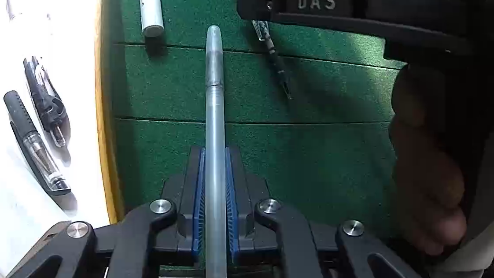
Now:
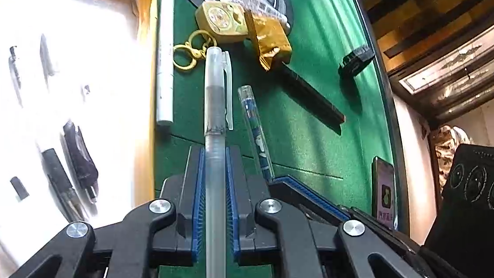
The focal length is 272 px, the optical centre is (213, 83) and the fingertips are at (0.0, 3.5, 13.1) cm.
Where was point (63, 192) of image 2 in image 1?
[24, 138]
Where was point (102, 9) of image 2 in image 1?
out of view
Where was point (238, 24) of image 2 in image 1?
out of view
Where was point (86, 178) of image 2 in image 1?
[48, 116]
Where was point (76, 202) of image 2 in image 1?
[39, 147]
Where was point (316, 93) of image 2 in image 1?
out of view
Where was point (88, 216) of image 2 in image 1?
[57, 165]
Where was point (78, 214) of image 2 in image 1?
[42, 163]
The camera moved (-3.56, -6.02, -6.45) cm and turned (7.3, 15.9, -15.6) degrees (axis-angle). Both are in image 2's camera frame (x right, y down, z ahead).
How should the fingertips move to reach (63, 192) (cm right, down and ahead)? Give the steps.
In image 1: (24, 138)
Lens distortion: too large to triangulate
Depth ≈ 14.4 cm
Right of the camera ≈ -9.5 cm
Down from the camera ≈ 6.9 cm
Offset = (right, down, depth) - fingertips = (-9.5, 6.9, 14.4) - (0.0, 3.5, 13.1) = (-9.5, 3.4, 1.3) cm
Between the fingers? no
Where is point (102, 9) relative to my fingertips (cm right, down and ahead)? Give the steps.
In image 1: out of view, so can't triangulate
Depth ≈ 22.7 cm
Right of the camera ≈ -10.0 cm
Down from the camera ≈ -6.7 cm
Offset = (right, down, depth) - fingertips = (-10.0, -6.7, 22.7) - (0.0, 3.5, 13.1) = (-10.0, -10.2, 9.6) cm
Between the fingers? no
